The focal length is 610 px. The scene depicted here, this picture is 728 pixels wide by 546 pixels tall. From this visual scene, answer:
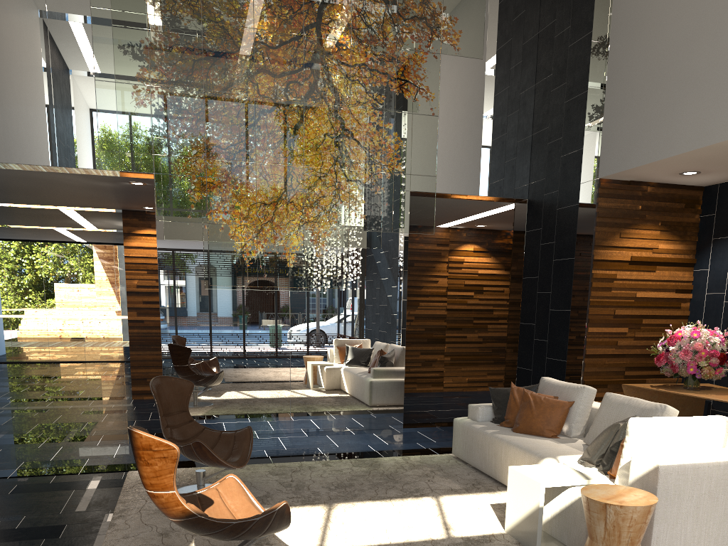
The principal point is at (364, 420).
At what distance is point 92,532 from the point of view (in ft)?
13.3

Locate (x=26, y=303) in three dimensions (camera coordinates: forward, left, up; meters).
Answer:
(14.31, 7.88, 2.72)

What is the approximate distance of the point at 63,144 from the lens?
6.06 metres

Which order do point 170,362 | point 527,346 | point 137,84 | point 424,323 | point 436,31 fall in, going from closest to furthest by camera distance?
point 137,84
point 436,31
point 170,362
point 527,346
point 424,323

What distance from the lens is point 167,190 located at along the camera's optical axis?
219 inches

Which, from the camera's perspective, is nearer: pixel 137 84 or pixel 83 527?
pixel 83 527

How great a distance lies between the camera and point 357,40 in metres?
5.76

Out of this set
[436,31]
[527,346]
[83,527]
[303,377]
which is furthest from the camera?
[527,346]

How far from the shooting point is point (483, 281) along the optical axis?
35.0 feet

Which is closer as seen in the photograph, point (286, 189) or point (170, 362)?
point (286, 189)

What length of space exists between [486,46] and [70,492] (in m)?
6.48

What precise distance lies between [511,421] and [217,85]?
158 inches

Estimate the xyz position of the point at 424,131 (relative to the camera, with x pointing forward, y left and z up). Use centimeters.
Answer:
(608, -60, 287)

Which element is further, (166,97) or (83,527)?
(166,97)

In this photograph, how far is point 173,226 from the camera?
6470 millimetres

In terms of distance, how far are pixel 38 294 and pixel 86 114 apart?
9616 mm

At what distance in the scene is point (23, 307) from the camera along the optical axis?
47.0ft

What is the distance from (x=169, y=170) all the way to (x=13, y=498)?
312 cm

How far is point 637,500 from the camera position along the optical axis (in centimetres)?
324

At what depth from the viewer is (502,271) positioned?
1071cm

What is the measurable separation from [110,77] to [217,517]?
419 cm

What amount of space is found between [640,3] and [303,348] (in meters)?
4.61

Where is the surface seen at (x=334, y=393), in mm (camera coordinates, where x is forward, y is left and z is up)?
(7286, 351, 318)
